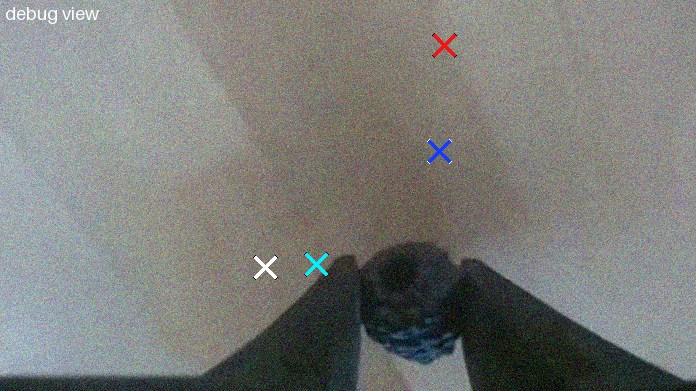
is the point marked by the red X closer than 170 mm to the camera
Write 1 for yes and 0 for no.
1
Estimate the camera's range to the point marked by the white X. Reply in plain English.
It's roughly 130 mm from the lens.
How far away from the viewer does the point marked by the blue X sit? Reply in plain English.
It's roughly 125 mm from the lens.
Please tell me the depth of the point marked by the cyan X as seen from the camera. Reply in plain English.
Looks like 130 mm.
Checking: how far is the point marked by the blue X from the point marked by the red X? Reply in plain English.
Roughly 26 mm.
